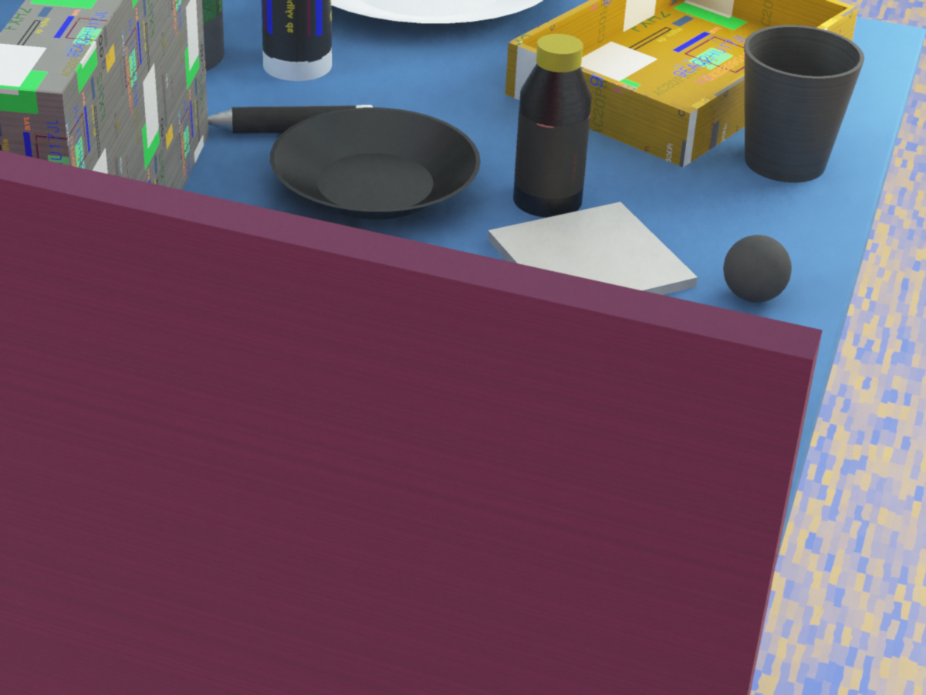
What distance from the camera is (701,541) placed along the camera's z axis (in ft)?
2.216

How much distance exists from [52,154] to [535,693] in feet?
1.296

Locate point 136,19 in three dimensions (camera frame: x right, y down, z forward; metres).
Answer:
(-0.194, -0.195, 1.028)

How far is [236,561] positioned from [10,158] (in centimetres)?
20.2

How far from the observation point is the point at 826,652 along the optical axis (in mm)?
1738

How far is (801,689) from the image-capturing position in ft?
5.562

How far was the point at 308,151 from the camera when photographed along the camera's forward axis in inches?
47.73

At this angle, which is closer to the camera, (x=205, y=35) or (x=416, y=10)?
(x=205, y=35)

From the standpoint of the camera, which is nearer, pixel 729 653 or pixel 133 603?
pixel 729 653

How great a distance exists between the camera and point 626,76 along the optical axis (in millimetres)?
1347

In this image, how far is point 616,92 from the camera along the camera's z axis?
1.250 m

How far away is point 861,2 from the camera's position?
302.8 centimetres

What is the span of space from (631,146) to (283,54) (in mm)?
275

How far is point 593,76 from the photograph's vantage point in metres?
1.257

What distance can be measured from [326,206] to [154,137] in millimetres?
129

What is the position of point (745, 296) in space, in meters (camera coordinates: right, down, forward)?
(0.177, -0.032, 1.088)

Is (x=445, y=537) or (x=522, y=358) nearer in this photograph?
(x=522, y=358)
